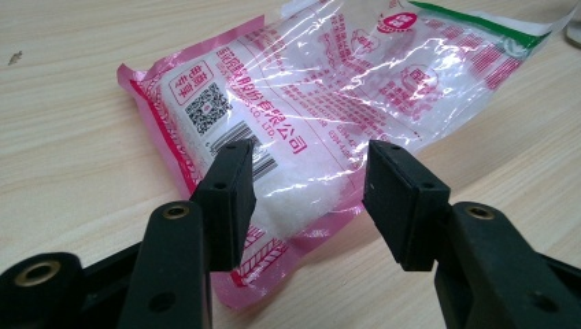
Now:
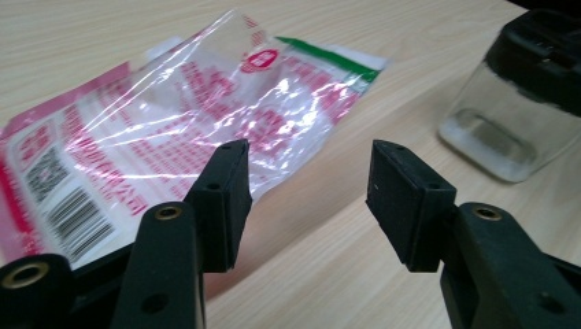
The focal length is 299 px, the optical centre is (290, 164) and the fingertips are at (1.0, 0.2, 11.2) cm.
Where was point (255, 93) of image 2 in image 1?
[397, 53]
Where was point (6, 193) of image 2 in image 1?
[160, 126]
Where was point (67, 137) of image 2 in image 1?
[228, 74]
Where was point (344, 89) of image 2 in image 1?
[499, 54]
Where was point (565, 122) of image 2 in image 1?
out of view
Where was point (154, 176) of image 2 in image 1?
[313, 118]
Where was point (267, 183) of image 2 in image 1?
[421, 139]
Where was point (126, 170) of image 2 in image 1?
[285, 111]
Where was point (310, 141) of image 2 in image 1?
[462, 104]
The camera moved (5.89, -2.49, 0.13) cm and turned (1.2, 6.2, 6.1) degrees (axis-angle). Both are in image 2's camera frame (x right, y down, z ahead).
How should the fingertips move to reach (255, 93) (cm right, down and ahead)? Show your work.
In image 1: (397, 53)
Lens distortion: small
Without the rotation = (397, 53) rotated by (-1.2, -6.2, -6.1) degrees = (350, 55)
Disparity in x = 350 - 255 = 95 px
Pixels from centre = 350 - 290 = 60 px
Depth = (focal length · move right - pixels from centre · move ahead) / disparity = (299 · 5.89 - 60 · 0.13) / 95 = (1761.11 - 7.8) / 95 = 1753.31 / 95 = 18.5 cm
Right of the camera = (x - centre x) · depth / focal length = (255 - 290) · 18.5 / 299 = -2.2 cm
Down from the camera = (y - centre y) · depth / focal length = (93 - 164) · 18.5 / 299 = -4.4 cm
Offset = (right, down, depth) - fingertips = (-2.2, -4.4, 18.5) - (1.0, 0.2, 11.2) = (-3.2, -4.6, 7.3) cm
Is that point where the fingertips would close? no
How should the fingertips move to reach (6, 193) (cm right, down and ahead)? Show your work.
In image 1: (160, 126)
Lens distortion: small
Without the rotation = (160, 126) rotated by (-1.2, -6.2, -6.1) degrees = (117, 147)
Disparity in x = 117 - 6 = 111 px
Pixels from centre = 117 - 290 = -173 px
Depth = (focal length · move right - pixels from centre · move ahead) / disparity = (299 · 5.89 - (-173) · 0.13) / 111 = (1761.11 - (-22.49)) / 111 = 1783.6 / 111 = 16.1 cm
Right of the camera ≈ -15.5 cm
Down from the camera ≈ 1.6 cm
Offset = (right, down, depth) - fingertips = (-15.5, 1.6, 16.1) - (1.0, 0.2, 11.2) = (-16.5, 1.4, 4.9) cm
Is that point where the fingertips would close? no
